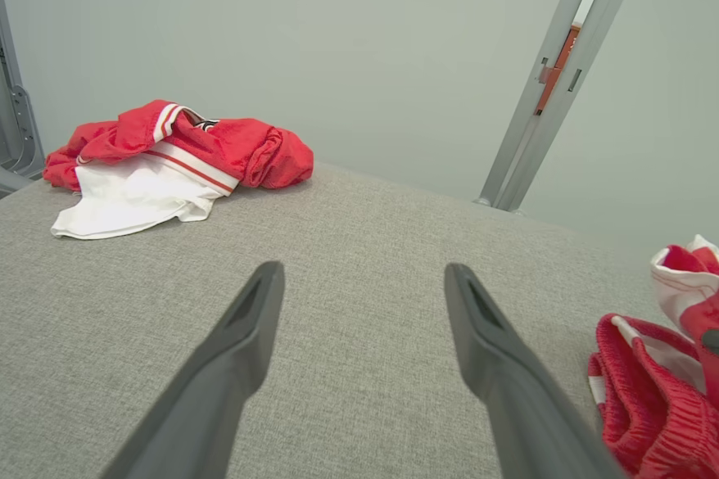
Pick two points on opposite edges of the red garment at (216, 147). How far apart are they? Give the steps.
Physical size ≈ 21.9 cm
Edges: (67, 143), (311, 151)
Size in the image = sqrt((311 - 67)^2 + (151 - 143)^2) = 244 px
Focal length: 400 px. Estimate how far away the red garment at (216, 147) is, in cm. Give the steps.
Depth = focal length * physical size / size in the image = 400 * 21.9 / 244 = 35.9 cm
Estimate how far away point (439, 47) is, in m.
0.650
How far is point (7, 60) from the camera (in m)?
0.784
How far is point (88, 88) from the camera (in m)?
0.798
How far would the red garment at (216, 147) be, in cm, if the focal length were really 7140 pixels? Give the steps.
Depth = focal length * physical size / size in the image = 7140 * 21.9 / 244 = 640.8 cm
